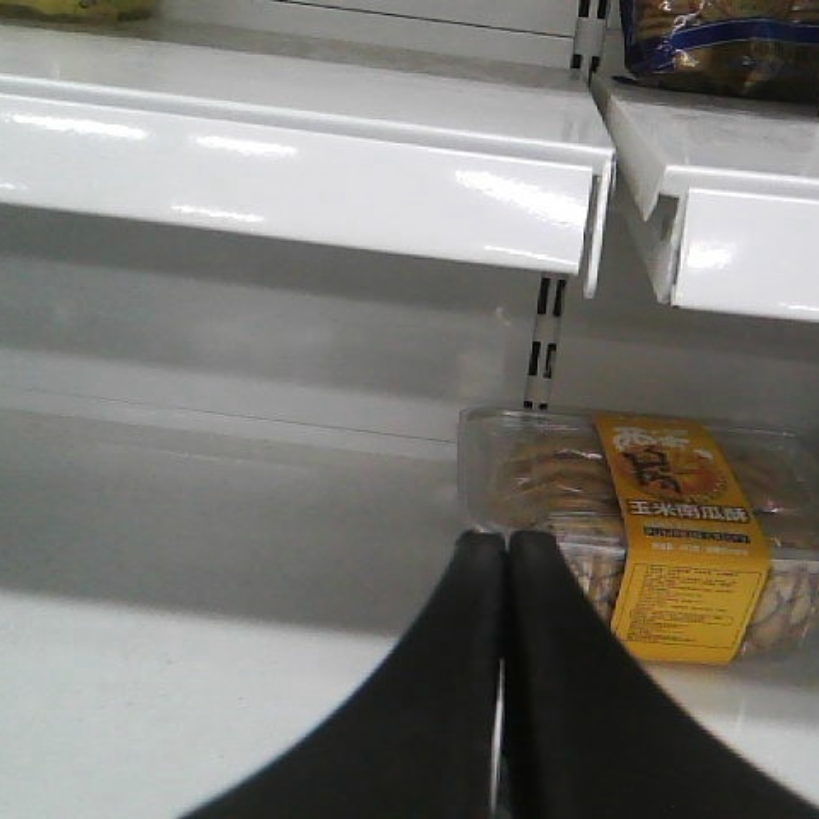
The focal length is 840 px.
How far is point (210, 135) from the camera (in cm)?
22.1
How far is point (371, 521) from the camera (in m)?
0.579
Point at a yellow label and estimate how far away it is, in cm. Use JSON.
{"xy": [681, 531], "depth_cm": 43.3}
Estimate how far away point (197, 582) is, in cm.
50.3
